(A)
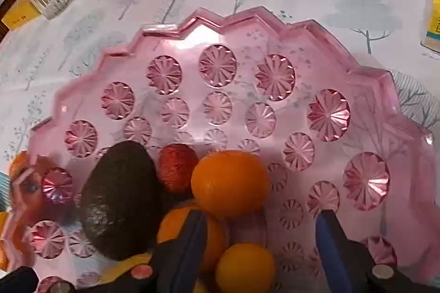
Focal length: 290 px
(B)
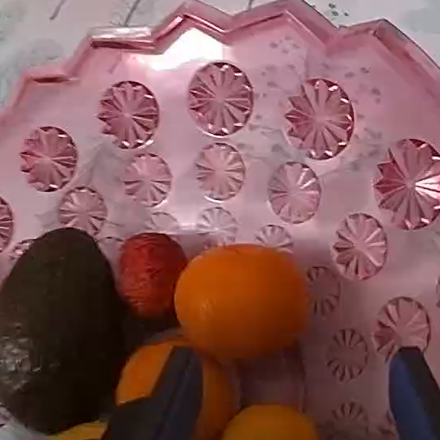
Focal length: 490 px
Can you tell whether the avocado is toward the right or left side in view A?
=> Left.
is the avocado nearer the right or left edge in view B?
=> Left.
